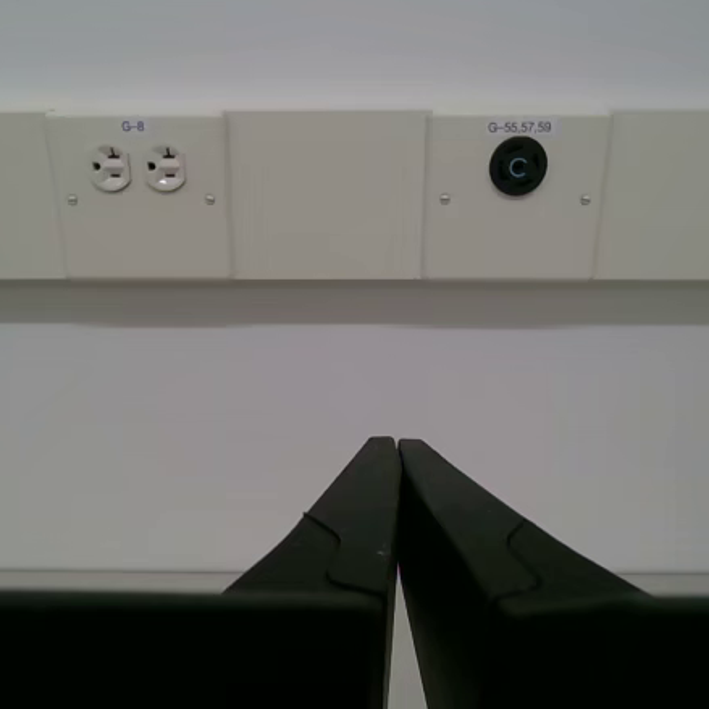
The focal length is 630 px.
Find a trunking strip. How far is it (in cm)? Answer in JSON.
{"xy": [330, 194], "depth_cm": 42.8}
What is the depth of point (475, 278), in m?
0.453
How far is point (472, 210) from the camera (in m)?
0.435
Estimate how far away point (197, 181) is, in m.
0.422
